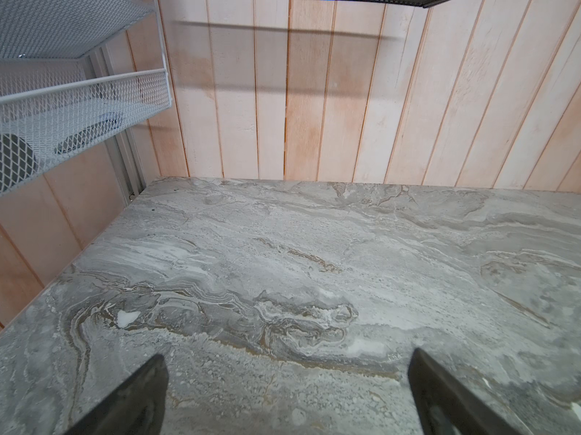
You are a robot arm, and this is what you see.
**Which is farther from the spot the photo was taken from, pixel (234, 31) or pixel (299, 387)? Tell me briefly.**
Pixel (234, 31), I'd say.

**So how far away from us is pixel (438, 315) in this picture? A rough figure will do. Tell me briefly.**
Maybe 10 inches.

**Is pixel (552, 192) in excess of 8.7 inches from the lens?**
Yep.

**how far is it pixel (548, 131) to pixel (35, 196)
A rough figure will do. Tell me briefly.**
roughly 31 inches

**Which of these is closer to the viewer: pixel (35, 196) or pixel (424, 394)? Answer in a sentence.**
Pretty sure it's pixel (424, 394).

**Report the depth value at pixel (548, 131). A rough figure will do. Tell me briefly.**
18 inches.

